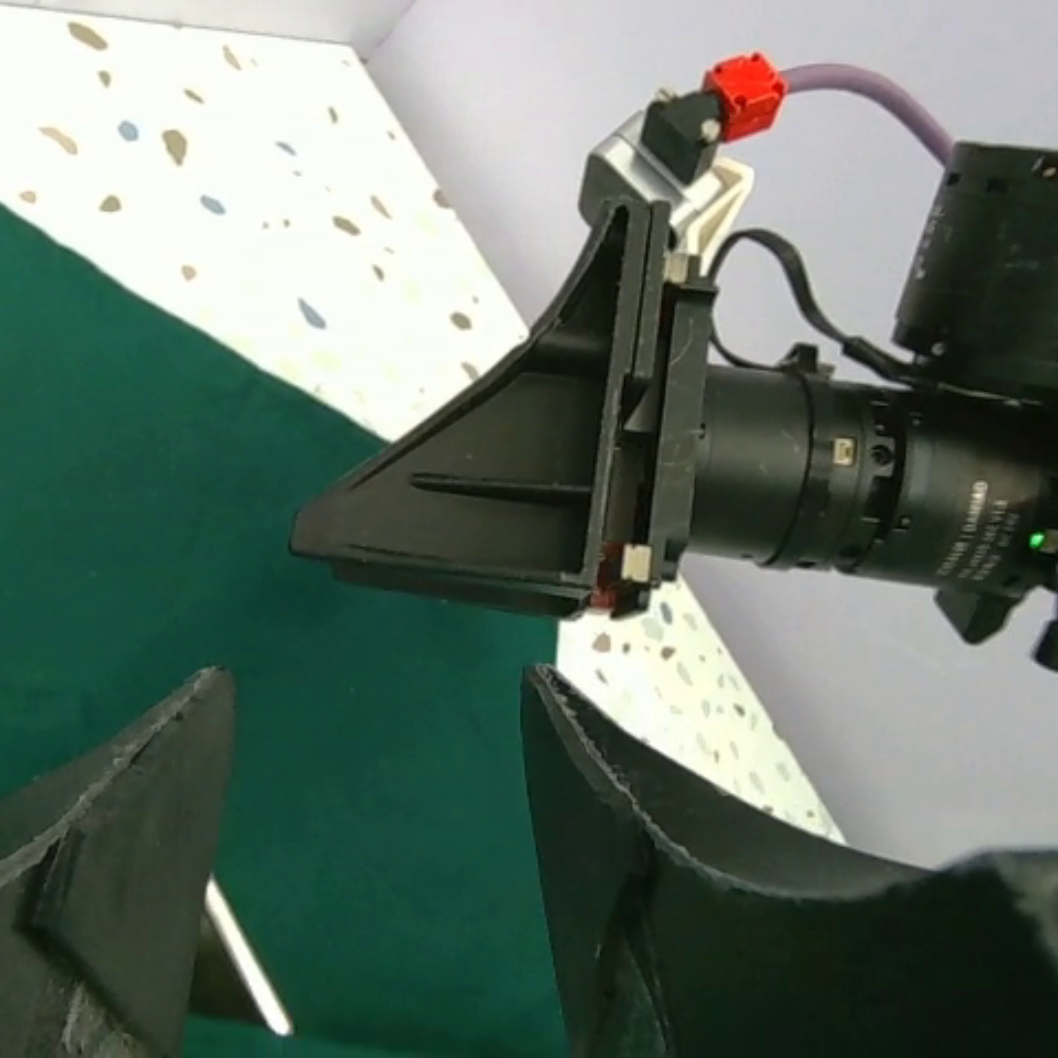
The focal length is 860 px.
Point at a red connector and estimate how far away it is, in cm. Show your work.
Pixel: (748, 82)
Opposite edges: (735, 57), (759, 130)
Size in the image = √((759 - 735)² + (130 - 57)²) = 77 px
Actual size ≈ 2.2 cm
Depth = focal length × actual size / size in the image = 860 × 2.2 / 77 = 24.6 cm
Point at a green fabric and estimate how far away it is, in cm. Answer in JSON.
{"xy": [3, 494], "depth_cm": 30.3}
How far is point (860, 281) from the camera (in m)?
0.50
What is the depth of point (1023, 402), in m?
0.22
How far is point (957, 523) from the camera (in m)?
0.22
